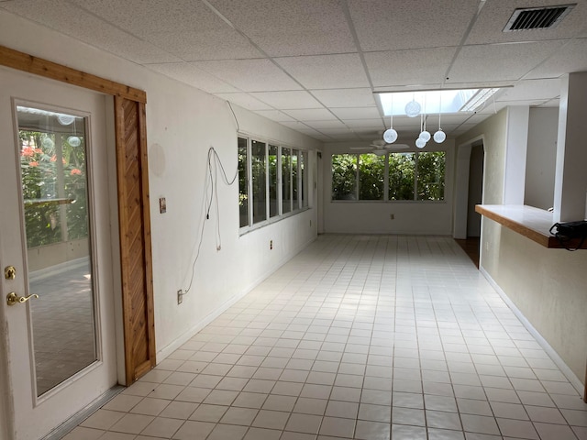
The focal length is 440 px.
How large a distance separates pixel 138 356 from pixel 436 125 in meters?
6.35

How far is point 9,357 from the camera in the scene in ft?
7.48

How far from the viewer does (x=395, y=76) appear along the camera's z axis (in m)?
3.70

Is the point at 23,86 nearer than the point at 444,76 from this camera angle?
Yes

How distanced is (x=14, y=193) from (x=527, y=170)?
570 cm

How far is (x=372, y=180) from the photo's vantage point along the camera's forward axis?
37.3ft

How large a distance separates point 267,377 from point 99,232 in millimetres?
1642

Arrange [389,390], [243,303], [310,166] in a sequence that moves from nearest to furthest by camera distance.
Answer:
[389,390] < [243,303] < [310,166]

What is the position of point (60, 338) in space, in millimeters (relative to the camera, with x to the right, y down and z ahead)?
(-1473, 750, 2748)

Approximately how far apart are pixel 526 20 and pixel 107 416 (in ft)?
11.3

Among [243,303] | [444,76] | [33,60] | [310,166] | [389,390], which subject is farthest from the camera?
[310,166]

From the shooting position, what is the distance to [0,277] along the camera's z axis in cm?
224

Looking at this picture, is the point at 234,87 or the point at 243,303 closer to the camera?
the point at 234,87

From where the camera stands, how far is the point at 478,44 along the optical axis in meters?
2.78

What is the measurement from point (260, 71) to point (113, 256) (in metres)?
1.82

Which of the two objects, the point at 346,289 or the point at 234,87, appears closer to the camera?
the point at 234,87

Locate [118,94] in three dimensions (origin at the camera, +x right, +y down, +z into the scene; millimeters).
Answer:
(-1220, -874, 3041)

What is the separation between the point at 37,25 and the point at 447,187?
32.7 feet

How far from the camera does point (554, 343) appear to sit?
11.9ft

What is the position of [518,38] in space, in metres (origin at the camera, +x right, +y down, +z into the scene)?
(1.38, -1.11, 2.67)

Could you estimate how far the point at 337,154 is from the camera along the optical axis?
11398mm

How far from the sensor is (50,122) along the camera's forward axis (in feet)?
8.57

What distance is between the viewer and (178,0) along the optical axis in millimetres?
2068
